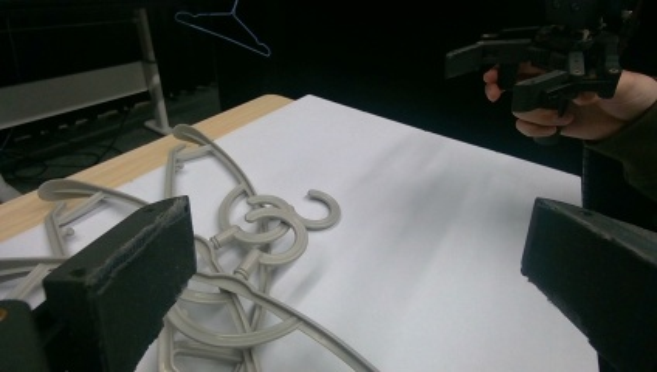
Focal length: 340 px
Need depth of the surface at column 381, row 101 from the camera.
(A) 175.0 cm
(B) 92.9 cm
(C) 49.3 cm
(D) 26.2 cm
(B) 92.9 cm
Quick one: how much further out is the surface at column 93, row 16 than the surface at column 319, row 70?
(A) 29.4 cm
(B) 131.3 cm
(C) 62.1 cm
(C) 62.1 cm
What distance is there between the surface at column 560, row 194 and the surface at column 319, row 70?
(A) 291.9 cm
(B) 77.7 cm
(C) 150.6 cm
(B) 77.7 cm
